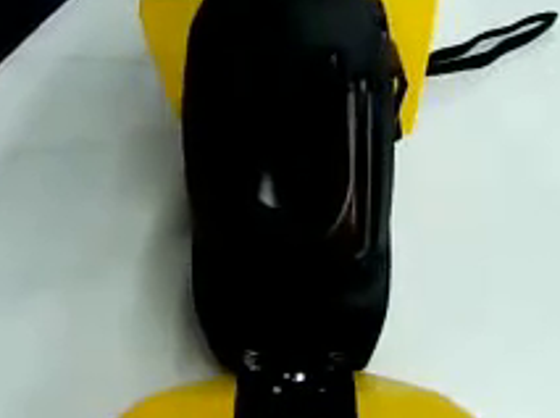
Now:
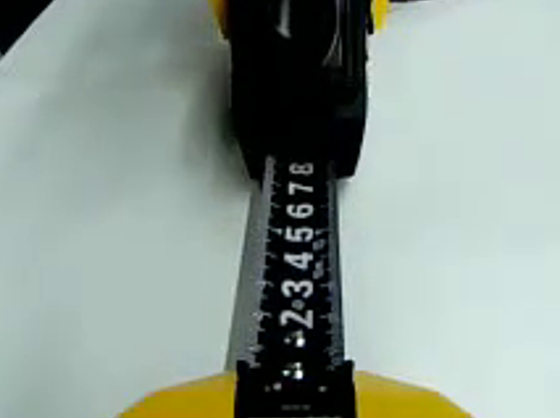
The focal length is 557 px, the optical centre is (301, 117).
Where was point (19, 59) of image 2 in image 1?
out of view
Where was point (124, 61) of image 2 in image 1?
[69, 156]
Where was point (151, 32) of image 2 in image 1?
[106, 115]
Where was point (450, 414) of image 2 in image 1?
on the gripper
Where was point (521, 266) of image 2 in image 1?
out of view
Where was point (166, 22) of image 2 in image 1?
[127, 101]
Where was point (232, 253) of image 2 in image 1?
out of view
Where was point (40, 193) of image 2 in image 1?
out of view
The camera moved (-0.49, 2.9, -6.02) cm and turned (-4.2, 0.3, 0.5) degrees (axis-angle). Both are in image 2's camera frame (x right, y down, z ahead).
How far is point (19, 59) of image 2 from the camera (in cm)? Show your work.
Same point in image 1: out of view, so can't triangulate
Depth by eye ~ 27.9 cm
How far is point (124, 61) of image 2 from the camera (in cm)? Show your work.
Same point in image 1: (69, 156)
Lens distortion: too large to triangulate
Depth by eye ~ 27.0 cm
